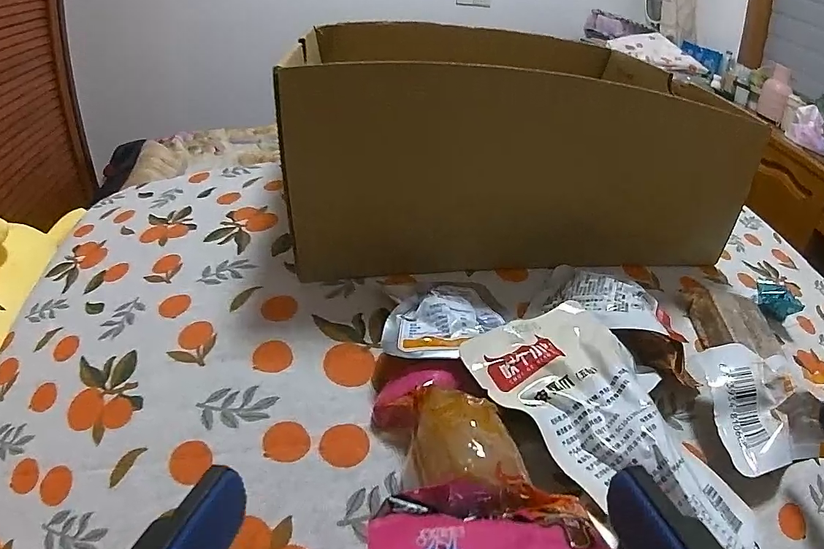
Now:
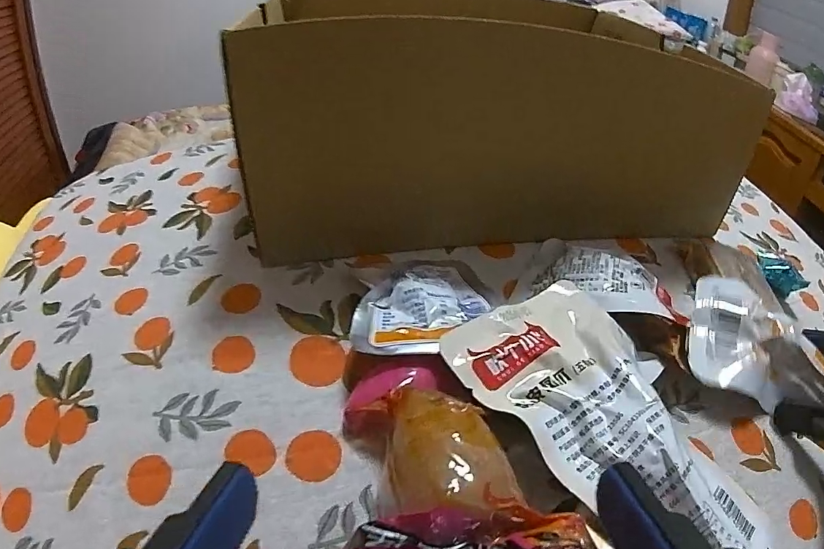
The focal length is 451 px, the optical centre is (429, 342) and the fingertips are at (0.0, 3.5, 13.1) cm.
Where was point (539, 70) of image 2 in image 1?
[551, 113]
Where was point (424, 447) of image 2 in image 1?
[445, 431]
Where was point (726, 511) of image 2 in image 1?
[714, 505]
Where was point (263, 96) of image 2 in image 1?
[309, 129]
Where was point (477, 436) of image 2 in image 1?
[491, 425]
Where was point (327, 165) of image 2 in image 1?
[363, 192]
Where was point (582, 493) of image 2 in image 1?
[585, 484]
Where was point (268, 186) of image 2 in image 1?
[308, 209]
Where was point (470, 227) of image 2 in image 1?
[488, 253]
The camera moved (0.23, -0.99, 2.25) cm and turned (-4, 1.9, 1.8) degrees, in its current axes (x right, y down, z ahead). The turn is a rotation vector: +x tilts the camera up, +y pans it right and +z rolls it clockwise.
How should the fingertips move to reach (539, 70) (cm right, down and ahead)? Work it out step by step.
In image 1: (551, 113)
Lens distortion: too large to triangulate
Depth by eye ≈ 16.1 cm
Right of the camera ≈ 4.6 cm
Down from the camera ≈ -11.5 cm
Offset = (right, down, depth) - fingertips = (4.6, -11.5, 16.1) - (0.0, 3.5, 13.1) = (4.6, -15.0, 3.0) cm
Between the fingers? no
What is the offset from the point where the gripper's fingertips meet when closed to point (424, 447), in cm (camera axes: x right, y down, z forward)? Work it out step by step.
In image 1: (445, 431)
Lens distortion: small
With the camera's turn undone = (445, 431) rotated by (4, -1.9, -1.8) degrees = (432, 398)
Disparity in y = 398 - 447 = -49 px
Pixels from centre = 398 - 342 = 56 px
Depth = (focal length · move down - pixels from centre · move ahead) / disparity = (451 · (-0.99) - 56 · 2.25) / (-49) = (-446.49 - 126) / (-49) = -572.49 / (-49) = 11.7 cm
Right of the camera = (x - centre x) · depth / focal length = (424 - 429) · 11.7 / 451 = -0.1 cm
Down from the camera = (y - centre y) · depth / focal length = (447 - 342) · 11.7 / 451 = 2.7 cm
Offset = (right, down, depth) - fingertips = (-0.1, 2.7, 11.7) - (0.0, 3.5, 13.1) = (-0.1, -0.8, -1.4) cm
Between the fingers? maybe
